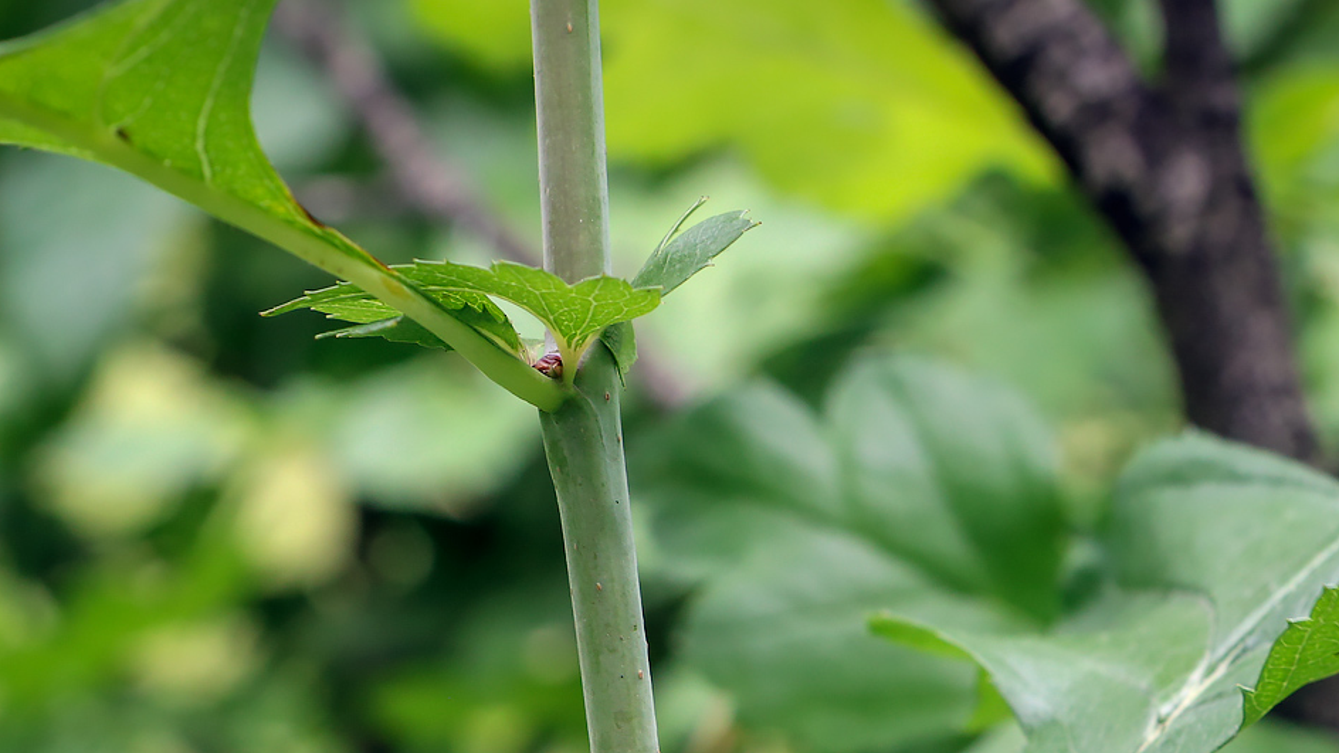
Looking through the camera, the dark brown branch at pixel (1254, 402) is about 232mm away.
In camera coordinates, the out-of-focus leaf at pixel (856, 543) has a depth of 240mm.
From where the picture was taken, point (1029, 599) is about 236mm away.
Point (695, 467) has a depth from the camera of 245mm.
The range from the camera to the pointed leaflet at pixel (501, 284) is 155mm.
